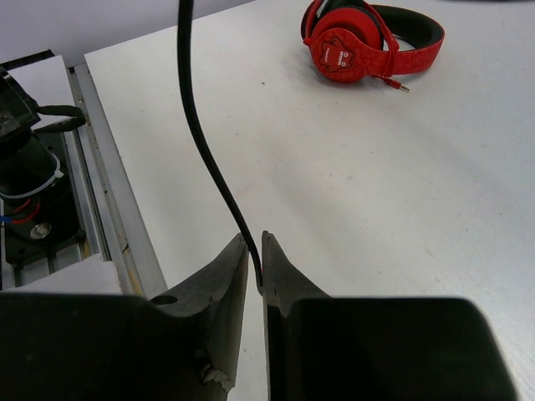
How far does the red headphones sit from the gripper fingertips? Reply in plain English.

From the fingertips, the distance to the red headphones comes to 319 mm.

